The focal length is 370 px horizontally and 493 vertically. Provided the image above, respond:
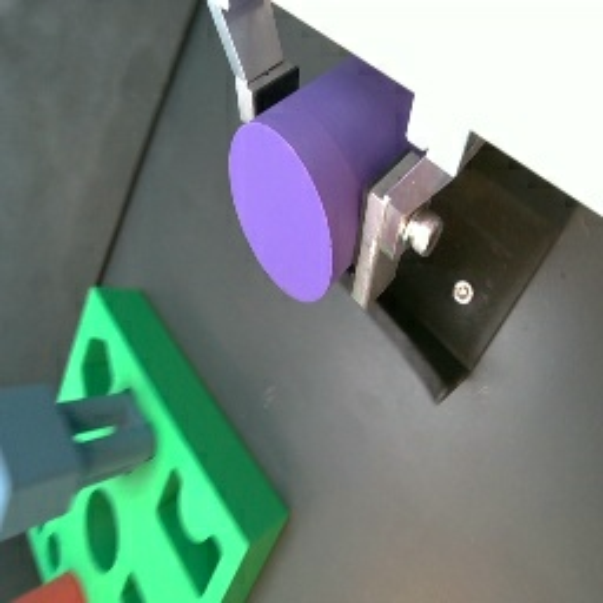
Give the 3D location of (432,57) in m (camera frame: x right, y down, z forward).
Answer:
(0.027, -0.036, 0.071)

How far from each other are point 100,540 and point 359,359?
278mm

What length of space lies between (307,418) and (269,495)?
0.175ft

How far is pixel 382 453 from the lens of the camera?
0.239 m

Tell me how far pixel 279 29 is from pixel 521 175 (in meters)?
0.202

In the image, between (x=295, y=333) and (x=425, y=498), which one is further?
(x=295, y=333)

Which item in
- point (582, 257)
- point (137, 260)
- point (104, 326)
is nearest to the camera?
point (582, 257)

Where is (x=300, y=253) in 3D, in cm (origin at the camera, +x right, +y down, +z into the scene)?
(0.2, -1.4, 13.3)

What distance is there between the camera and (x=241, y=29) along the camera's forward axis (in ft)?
0.418

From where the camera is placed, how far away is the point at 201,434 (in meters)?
0.282

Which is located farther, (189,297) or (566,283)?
(189,297)

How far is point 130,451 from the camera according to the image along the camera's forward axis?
10.49 inches

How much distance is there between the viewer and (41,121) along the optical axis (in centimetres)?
34.9

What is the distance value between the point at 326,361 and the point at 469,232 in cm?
11.2

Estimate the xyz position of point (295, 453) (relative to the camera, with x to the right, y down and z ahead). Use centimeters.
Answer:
(0.1, 8.3, 27.4)

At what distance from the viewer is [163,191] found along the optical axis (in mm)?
363

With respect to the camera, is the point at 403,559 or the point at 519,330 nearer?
the point at 519,330

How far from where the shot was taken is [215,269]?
322 millimetres

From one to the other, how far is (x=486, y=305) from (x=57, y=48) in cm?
38.7

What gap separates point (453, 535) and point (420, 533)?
0.063 feet

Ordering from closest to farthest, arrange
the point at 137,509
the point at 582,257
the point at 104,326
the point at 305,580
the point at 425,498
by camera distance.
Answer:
the point at 582,257, the point at 425,498, the point at 305,580, the point at 137,509, the point at 104,326

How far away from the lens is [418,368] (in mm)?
164

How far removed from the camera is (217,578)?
0.245m
